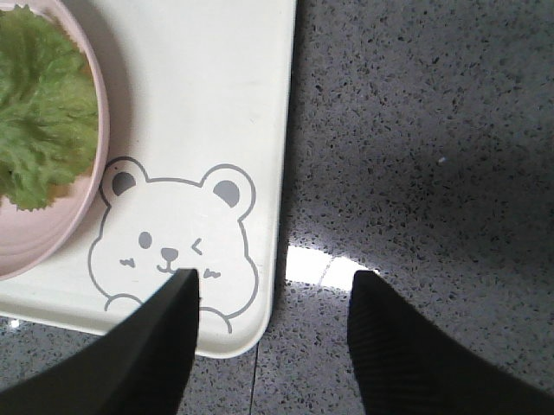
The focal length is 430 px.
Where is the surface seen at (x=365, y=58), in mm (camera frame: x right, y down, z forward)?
(48, -72, 227)

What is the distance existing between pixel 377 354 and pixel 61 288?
0.819 feet

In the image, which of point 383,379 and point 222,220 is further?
point 222,220

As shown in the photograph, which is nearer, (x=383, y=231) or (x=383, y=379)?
(x=383, y=379)

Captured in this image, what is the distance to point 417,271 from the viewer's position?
0.225m

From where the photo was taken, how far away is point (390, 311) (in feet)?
0.305

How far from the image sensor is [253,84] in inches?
9.52

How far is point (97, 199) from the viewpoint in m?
0.274

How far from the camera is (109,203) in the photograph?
0.272 m

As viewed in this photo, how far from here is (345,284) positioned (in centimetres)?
23.6

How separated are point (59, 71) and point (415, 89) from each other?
0.203 metres

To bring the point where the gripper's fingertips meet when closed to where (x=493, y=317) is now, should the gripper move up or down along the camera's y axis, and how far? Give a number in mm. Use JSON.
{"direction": "down", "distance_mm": 32}

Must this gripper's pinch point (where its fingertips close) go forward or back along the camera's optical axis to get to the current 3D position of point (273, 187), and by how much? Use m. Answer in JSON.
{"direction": "forward", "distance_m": 0.120}

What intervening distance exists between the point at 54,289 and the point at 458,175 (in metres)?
0.257

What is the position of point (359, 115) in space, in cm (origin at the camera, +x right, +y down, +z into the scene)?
(4.5, -4.2, 23.0)

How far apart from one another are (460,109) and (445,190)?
0.136ft

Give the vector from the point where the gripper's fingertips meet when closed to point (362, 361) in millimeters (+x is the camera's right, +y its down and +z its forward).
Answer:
(22, 12, -13)

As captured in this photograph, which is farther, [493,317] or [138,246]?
[138,246]

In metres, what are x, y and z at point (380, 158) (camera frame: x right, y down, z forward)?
(0.056, -0.019, 0.228)

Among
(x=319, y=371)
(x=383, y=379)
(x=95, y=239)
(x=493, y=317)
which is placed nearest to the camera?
(x=383, y=379)

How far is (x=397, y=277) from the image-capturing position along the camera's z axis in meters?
0.228

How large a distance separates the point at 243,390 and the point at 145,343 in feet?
0.647

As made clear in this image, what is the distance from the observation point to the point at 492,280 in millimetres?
215

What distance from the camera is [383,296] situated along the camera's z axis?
0.099m

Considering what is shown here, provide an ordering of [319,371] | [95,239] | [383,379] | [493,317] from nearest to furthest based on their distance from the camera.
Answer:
[383,379] < [493,317] < [319,371] < [95,239]

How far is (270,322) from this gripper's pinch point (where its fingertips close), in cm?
13.7

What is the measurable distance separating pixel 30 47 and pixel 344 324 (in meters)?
0.243
